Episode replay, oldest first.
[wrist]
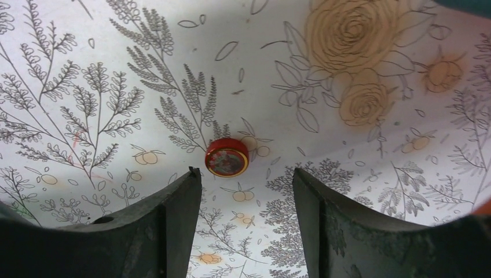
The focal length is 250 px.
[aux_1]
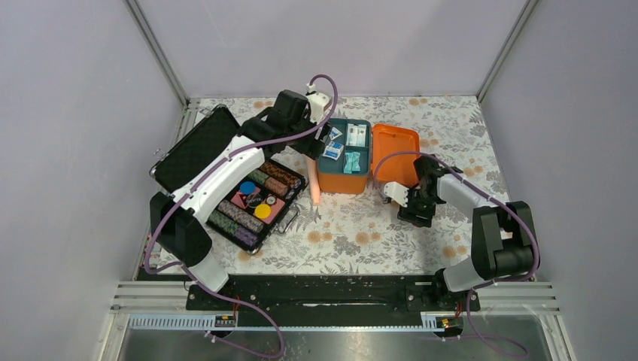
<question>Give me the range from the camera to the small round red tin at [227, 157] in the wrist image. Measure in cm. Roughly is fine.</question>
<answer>14 centimetres</answer>
